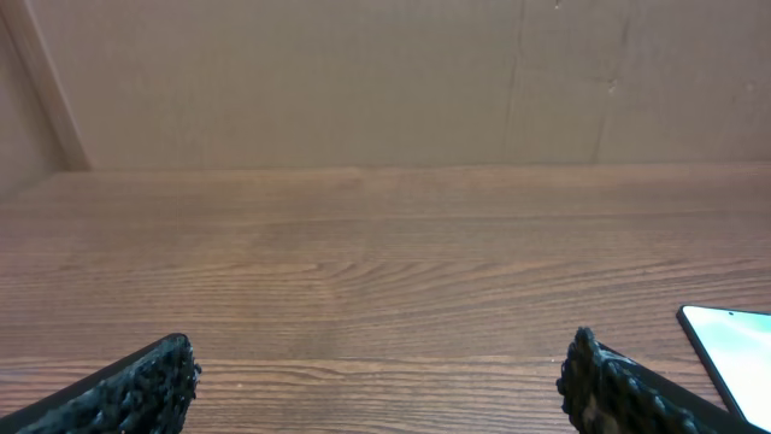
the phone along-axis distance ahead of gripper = 0.160 m
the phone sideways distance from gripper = Right: 0.265 m
